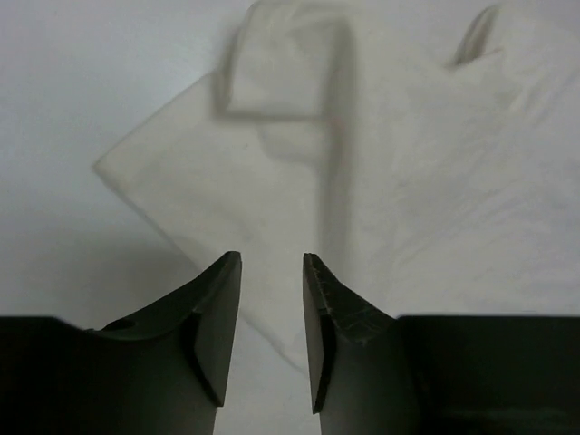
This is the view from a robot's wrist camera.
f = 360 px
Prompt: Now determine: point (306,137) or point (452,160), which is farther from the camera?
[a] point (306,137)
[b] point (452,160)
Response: b

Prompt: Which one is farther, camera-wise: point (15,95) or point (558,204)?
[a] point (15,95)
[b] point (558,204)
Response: b

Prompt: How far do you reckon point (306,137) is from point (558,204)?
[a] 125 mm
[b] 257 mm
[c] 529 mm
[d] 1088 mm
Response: b

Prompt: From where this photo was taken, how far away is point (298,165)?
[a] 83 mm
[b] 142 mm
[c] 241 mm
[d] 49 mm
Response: c

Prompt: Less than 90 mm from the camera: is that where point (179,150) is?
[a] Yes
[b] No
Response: b

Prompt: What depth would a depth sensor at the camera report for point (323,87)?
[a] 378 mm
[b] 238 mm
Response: b

